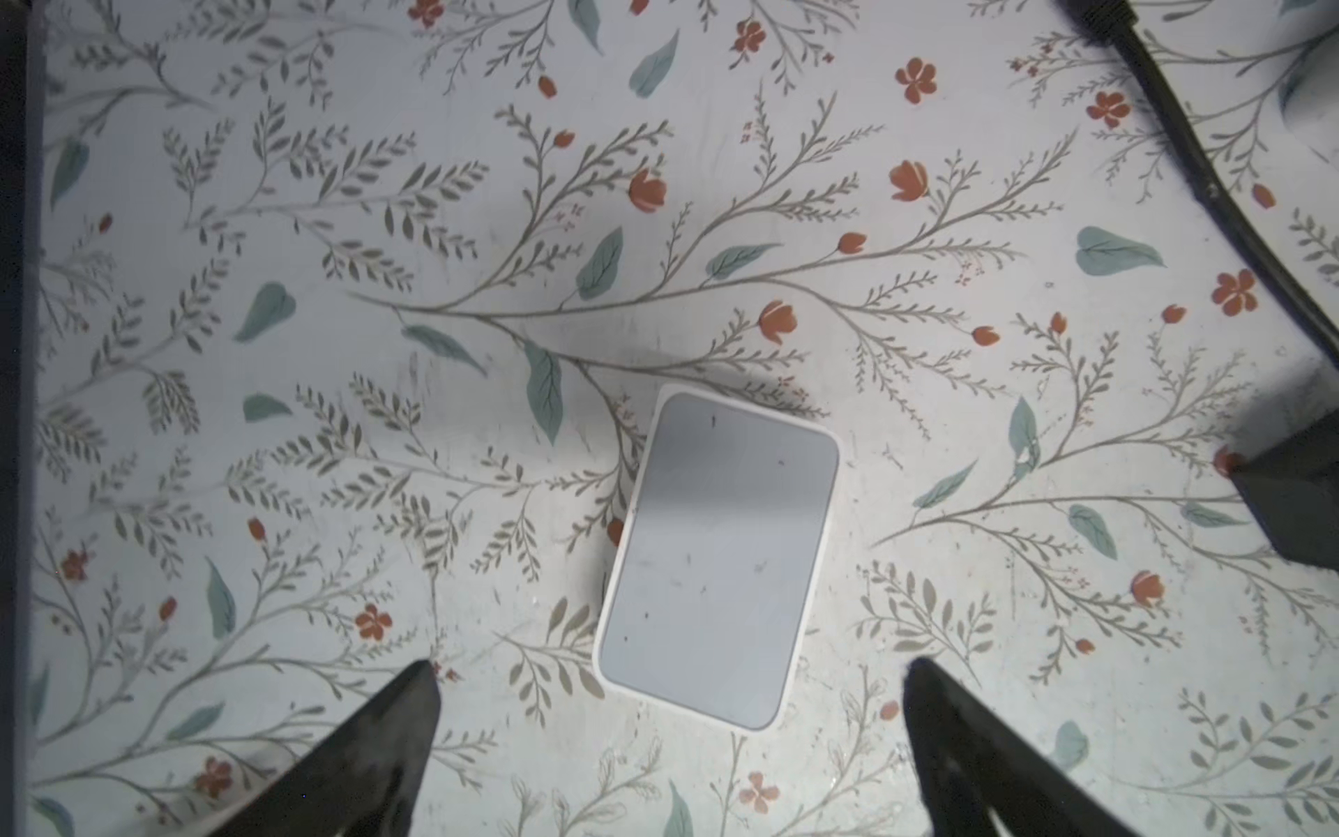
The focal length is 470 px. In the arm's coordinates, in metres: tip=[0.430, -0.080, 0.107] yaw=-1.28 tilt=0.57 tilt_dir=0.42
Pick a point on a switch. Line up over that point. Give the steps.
Switch: at (717, 557)
Going straight down, the gripper lands at: (681, 595)
Offset right in the image ≈ 0.013 m
Offset up in the image ≈ 0.013 m
Image right, in the arm's axes = (cos(yaw), sin(yaw)) = (cos(-1.28), sin(-1.28)) = (0.287, -0.958)
Image up, in the arm's axes = (-sin(yaw), cos(yaw)) = (0.958, 0.287)
Move = offset right × image right + offset up × image up = 0.013 × (0.287, -0.958) + 0.013 × (0.958, 0.287) = (0.016, -0.009) m
Goal = tip + move = (0.430, -0.080) + (0.016, -0.009) = (0.446, -0.089) m
Distance to move = √(0.016² + (-0.009)²) = 0.018 m
Already lined up (within 0.02 m)? 0.018 < 0.02, so yes
